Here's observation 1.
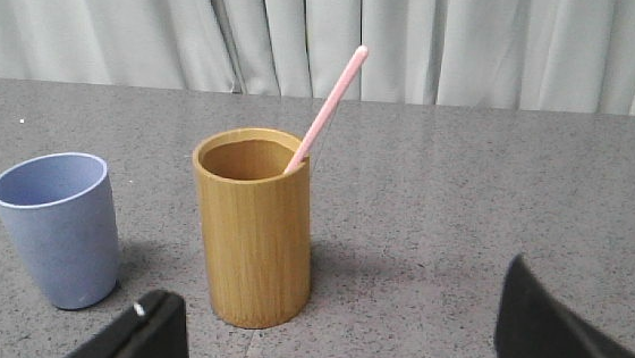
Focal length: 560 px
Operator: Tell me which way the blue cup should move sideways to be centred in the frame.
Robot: Right.
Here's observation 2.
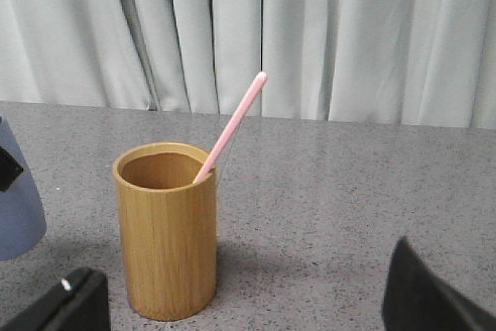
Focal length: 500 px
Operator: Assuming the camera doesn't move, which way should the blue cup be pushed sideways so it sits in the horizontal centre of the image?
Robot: Right.
